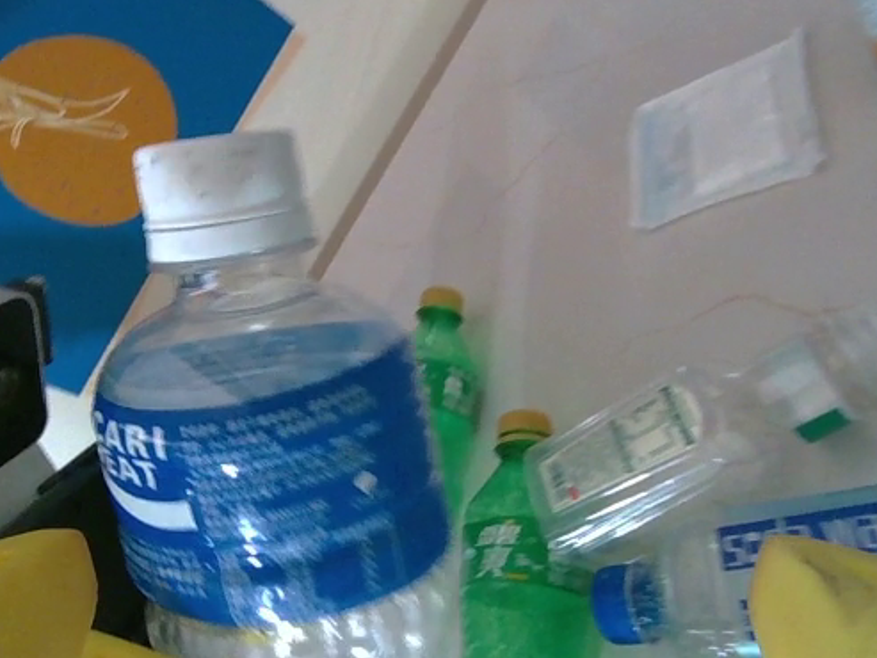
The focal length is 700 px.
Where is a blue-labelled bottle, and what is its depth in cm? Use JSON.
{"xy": [264, 459], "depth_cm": 11.6}
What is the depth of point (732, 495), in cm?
27.3
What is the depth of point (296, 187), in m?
0.13
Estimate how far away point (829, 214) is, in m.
0.34
